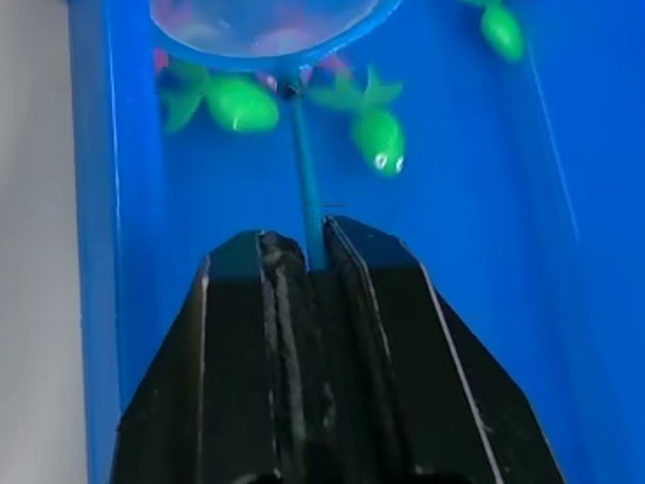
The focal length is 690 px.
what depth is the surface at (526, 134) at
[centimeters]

Approximately 29.1 cm

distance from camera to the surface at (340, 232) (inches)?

Approximately 3.4 in

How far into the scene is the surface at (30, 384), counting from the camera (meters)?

Approximately 0.188 m

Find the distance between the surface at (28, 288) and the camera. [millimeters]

Approximately 193 mm

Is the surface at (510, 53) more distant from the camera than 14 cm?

Yes

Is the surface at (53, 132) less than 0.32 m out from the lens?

Yes

